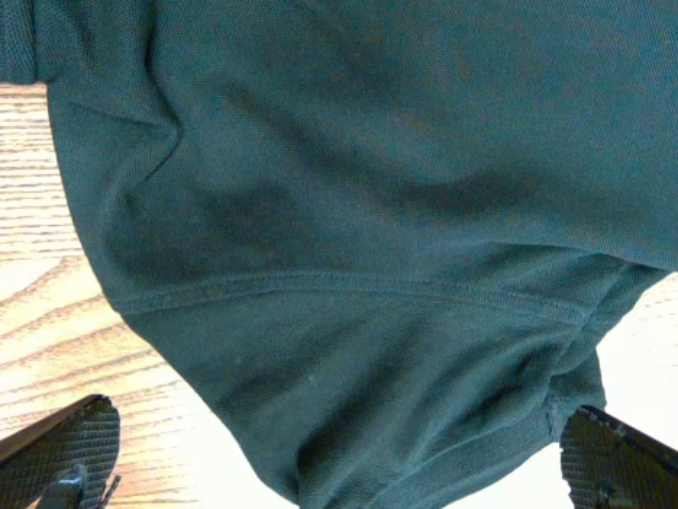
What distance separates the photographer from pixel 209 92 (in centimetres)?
16.3

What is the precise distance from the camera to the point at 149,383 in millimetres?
201

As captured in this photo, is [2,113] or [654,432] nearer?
[2,113]

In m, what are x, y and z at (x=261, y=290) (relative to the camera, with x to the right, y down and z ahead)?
(-0.030, 0.014, 0.185)

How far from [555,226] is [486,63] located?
0.210ft

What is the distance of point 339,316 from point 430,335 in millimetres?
39

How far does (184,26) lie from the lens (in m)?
0.156

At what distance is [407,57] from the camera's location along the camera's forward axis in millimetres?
161

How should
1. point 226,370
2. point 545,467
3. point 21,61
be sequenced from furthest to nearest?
point 545,467 → point 226,370 → point 21,61

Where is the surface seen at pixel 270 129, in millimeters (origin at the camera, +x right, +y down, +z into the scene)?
(-24, -44, 167)

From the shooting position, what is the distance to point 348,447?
0.203 meters

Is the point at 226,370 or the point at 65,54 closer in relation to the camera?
the point at 65,54

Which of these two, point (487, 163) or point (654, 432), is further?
point (654, 432)

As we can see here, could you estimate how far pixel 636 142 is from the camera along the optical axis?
17.1 centimetres

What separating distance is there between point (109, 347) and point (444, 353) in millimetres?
139

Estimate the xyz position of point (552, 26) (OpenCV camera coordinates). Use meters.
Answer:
(0.073, -0.077, 0.159)

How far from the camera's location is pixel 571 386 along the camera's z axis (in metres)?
0.193

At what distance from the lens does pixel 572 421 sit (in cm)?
9.2

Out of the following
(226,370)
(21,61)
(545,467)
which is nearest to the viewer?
(21,61)

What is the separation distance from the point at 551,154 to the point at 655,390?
0.123 metres

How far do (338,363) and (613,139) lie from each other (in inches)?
5.37

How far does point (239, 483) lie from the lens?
219mm

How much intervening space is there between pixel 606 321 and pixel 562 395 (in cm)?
3.5
